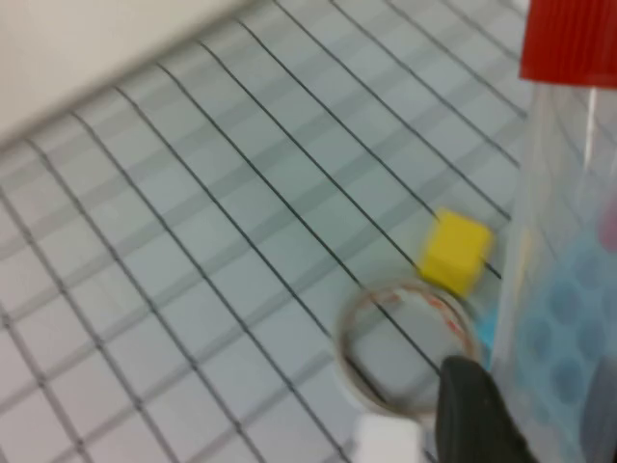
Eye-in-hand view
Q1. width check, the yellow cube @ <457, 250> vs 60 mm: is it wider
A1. No

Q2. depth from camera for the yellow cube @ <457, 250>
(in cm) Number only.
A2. 38

